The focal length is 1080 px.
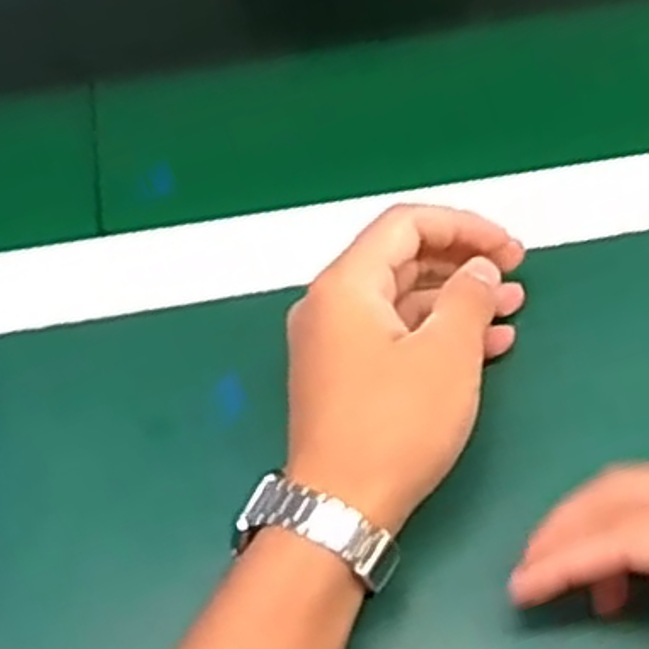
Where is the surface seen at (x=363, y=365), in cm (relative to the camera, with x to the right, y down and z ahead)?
(1.4, 1.4, 36.4)

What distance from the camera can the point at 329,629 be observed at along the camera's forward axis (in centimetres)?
34.1

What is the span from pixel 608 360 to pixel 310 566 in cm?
16.5

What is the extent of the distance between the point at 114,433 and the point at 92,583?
0.205ft

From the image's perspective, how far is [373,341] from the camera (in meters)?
0.367

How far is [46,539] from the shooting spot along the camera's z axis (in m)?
0.435

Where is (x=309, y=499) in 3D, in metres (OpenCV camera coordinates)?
(-0.005, 0.058, 0.352)

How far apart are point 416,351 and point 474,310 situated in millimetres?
35

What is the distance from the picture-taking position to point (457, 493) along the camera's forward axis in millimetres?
407

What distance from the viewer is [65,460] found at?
44.7 cm

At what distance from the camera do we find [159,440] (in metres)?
0.457

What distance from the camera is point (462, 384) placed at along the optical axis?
1.205 feet

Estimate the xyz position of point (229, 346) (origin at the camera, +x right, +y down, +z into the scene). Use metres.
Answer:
(-0.039, 0.011, 0.465)

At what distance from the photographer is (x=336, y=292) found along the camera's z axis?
0.379 metres

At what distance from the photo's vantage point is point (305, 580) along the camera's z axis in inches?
13.30
